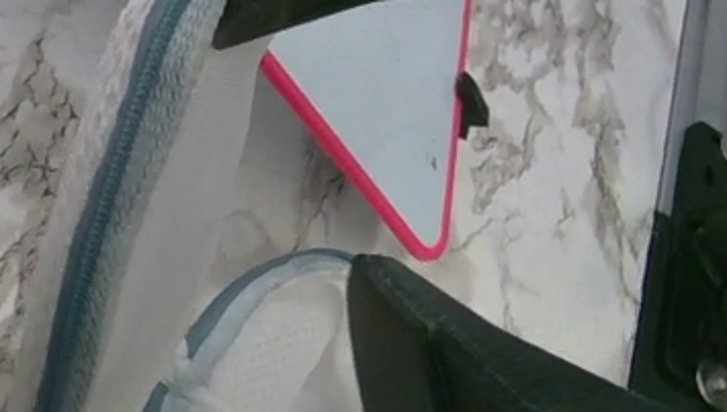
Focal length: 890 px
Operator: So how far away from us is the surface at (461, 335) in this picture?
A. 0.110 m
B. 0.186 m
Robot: A
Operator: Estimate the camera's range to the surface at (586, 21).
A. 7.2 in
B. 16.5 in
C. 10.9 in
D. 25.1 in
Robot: D
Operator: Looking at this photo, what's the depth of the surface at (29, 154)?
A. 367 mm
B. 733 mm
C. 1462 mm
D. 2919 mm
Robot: A
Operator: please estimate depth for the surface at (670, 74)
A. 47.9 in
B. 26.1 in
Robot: B
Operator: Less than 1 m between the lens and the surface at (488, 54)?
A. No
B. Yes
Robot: B
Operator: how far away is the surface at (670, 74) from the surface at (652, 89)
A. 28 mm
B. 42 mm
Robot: A
